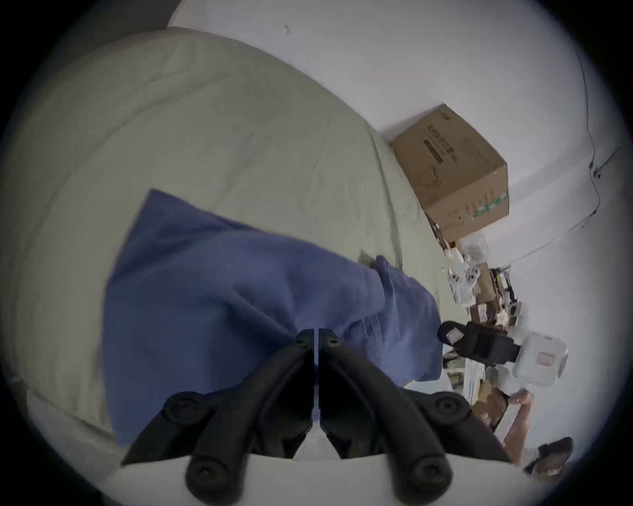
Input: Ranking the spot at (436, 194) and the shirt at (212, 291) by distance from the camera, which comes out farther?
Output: It's the spot at (436, 194).
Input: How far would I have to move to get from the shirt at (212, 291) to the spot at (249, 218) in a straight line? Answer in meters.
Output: Just about 0.076 meters.
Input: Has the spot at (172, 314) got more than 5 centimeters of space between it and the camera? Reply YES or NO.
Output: YES
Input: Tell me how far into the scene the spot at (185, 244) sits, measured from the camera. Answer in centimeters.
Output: Around 11.2 centimeters.
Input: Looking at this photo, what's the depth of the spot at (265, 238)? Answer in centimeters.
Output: The depth is 15.3 centimeters.
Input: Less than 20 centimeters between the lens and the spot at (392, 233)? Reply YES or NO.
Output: NO
